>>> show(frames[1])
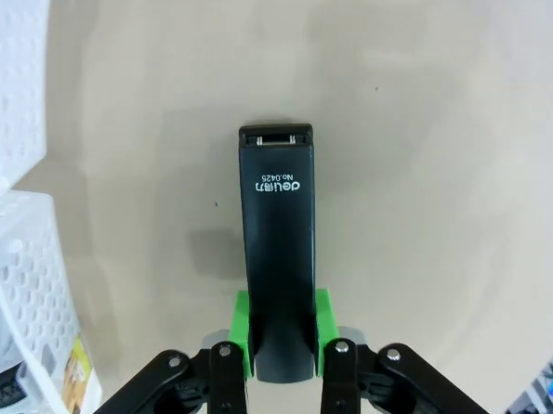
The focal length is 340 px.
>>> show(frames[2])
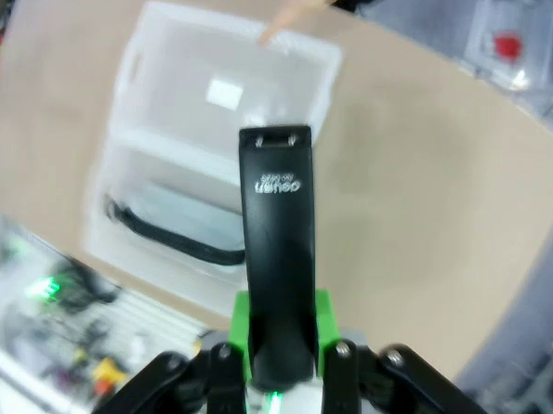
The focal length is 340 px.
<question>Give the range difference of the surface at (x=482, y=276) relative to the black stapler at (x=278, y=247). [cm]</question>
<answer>39.4 cm.</answer>
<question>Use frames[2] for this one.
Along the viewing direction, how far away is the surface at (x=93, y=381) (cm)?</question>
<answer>Approximately 82.5 cm.</answer>
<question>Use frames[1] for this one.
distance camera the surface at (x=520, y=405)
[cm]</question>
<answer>About 187.9 cm.</answer>
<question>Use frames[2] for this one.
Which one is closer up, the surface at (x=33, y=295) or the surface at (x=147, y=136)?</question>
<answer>Pretty sure it's the surface at (x=147, y=136).</answer>
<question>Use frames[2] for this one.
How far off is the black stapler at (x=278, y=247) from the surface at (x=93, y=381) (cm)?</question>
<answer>The distance is about 103.2 cm.</answer>
